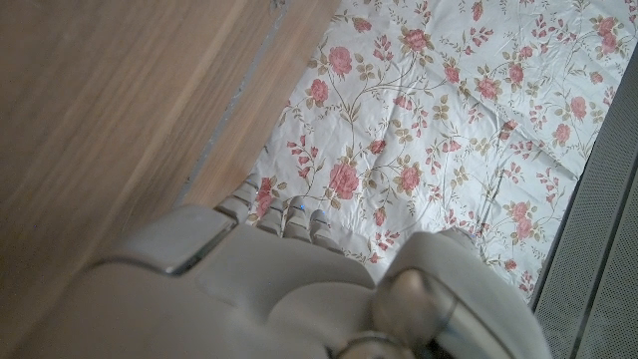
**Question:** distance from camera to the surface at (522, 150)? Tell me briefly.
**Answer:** The distance from the camera to the surface at (522, 150) is 64.0 centimetres.

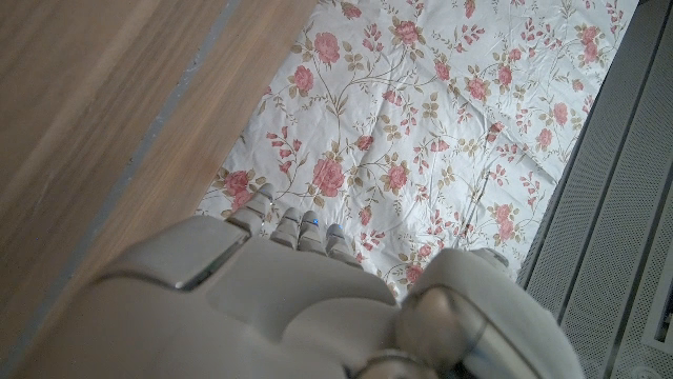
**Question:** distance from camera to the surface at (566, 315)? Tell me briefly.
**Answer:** The distance from the camera to the surface at (566, 315) is 108.8 centimetres.

